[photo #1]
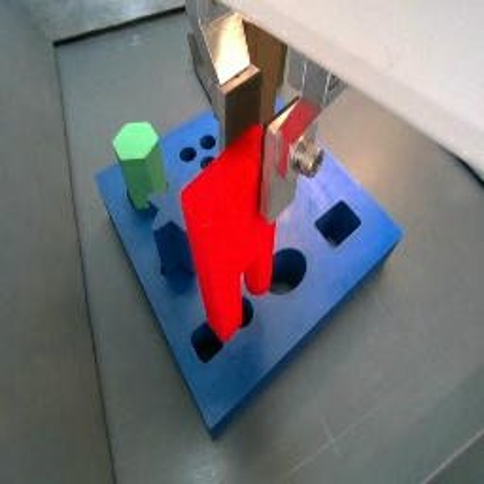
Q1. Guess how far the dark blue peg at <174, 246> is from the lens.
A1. 9.9 inches

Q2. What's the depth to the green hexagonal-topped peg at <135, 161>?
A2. 10.2 inches

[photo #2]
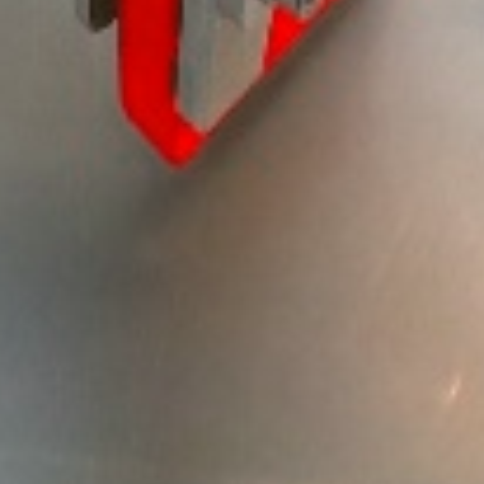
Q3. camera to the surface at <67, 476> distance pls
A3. 5.7 inches

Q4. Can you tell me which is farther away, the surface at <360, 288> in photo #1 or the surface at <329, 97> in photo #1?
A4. the surface at <360, 288> in photo #1

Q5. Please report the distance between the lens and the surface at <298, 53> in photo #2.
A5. 7.9 inches

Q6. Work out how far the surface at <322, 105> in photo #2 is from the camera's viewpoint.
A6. 7.6 inches

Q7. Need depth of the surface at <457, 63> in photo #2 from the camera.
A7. 8.1 inches

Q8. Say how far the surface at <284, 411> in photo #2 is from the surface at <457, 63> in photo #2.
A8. 3.6 inches

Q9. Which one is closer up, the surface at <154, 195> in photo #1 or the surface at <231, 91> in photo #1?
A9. the surface at <231, 91> in photo #1

